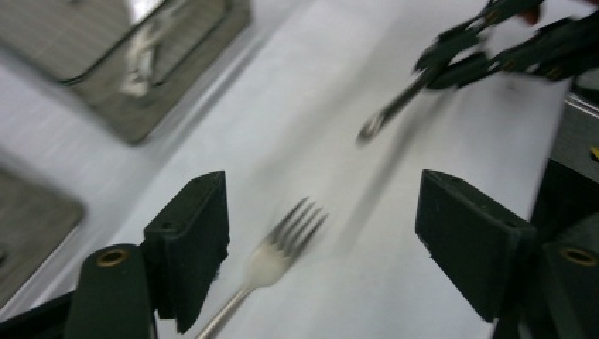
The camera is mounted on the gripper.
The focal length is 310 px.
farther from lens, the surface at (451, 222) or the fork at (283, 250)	the fork at (283, 250)
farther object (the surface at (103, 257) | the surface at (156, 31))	the surface at (156, 31)
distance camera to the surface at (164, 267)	0.066 m
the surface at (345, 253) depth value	0.203 m
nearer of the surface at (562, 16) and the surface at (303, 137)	the surface at (303, 137)
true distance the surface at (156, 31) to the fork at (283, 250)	0.149 m
